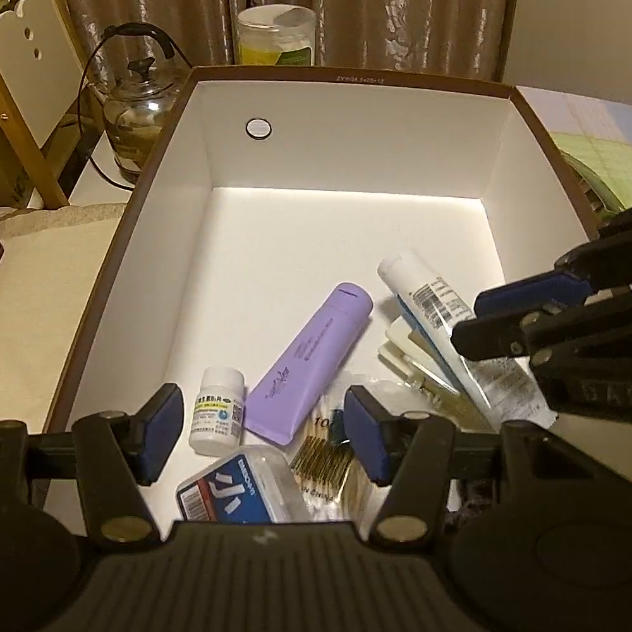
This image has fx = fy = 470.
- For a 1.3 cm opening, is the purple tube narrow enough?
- no
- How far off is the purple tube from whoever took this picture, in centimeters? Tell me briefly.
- Estimated at 26.4 cm.
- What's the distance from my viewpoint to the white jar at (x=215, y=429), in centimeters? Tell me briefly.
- 24.4 cm from the camera.
